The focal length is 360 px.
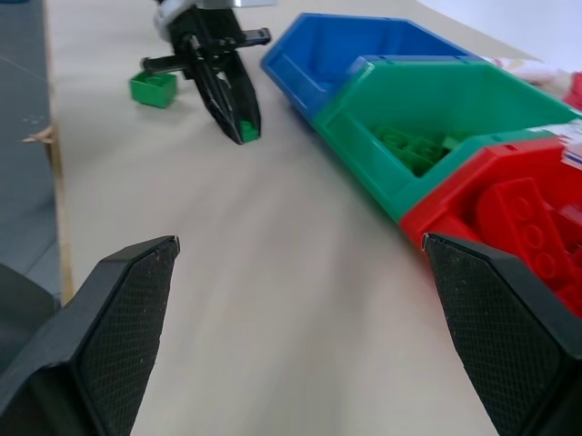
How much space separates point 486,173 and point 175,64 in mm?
258

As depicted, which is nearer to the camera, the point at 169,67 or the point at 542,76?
the point at 169,67

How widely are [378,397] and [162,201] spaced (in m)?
0.186

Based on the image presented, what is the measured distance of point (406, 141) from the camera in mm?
309

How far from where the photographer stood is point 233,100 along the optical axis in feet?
1.027

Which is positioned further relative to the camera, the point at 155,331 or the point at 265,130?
the point at 265,130

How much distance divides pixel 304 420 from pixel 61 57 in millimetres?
434

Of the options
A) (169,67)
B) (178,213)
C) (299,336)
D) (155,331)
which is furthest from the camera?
(169,67)

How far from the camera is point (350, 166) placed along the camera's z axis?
275 mm

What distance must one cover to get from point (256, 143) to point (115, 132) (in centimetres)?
12.2

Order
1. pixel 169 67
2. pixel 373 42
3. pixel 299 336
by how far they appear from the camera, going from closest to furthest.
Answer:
pixel 299 336, pixel 169 67, pixel 373 42

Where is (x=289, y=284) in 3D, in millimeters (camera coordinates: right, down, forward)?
(3, 41, 216)

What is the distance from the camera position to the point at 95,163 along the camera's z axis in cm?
27.6

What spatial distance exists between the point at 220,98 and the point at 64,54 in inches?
8.91

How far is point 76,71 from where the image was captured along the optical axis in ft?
1.234

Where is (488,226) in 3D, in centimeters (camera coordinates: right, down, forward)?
(11.8, 0.6, 20.7)

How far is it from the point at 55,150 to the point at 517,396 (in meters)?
0.320

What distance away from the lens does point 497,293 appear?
0.070 m

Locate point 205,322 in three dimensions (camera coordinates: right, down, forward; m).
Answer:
(-0.042, 0.056, 0.192)

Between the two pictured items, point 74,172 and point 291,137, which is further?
point 291,137

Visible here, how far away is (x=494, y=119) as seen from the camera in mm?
324

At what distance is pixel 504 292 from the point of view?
68 millimetres

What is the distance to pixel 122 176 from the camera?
0.270 metres
